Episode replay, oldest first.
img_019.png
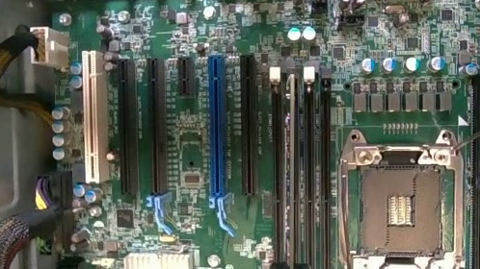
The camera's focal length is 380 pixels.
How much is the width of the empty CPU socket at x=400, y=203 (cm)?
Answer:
4.9 cm.
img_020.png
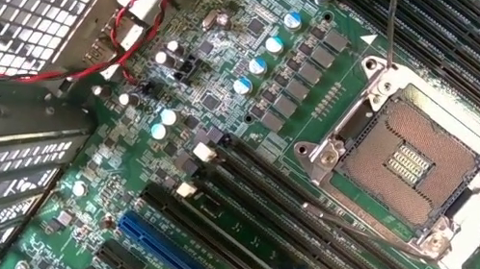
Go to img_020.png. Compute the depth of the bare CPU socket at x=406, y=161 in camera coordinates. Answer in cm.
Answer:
19.7 cm.
